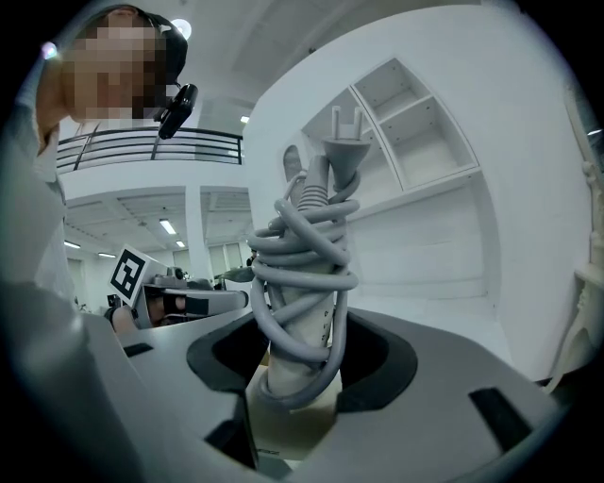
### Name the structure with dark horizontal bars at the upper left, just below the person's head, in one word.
Railing

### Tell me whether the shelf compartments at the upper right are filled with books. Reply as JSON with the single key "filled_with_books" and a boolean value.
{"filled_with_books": false}

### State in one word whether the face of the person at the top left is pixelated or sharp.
Pixelated

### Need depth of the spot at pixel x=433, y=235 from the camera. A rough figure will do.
54 cm

